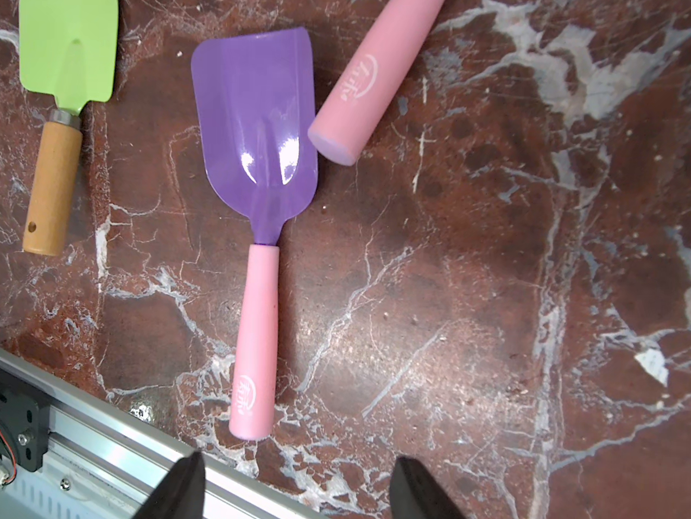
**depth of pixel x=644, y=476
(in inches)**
7.6 in

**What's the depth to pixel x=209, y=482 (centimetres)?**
25.0 cm

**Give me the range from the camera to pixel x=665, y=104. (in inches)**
6.7 in

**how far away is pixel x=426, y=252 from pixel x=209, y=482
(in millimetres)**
212 mm

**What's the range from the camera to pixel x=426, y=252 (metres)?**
0.197 m

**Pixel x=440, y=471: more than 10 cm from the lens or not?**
yep

